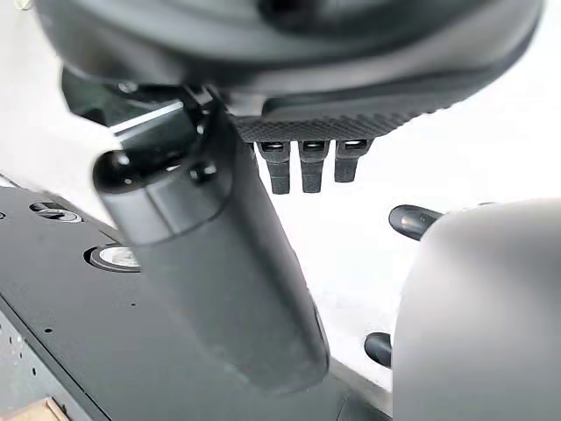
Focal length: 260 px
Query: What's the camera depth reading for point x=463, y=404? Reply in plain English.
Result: About 56 millimetres.
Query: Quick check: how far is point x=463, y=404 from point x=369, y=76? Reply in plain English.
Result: Roughly 73 millimetres.
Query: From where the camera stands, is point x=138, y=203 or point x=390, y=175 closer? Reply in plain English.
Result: The closer one is point x=138, y=203.
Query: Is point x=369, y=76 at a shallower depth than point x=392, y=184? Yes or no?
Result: yes
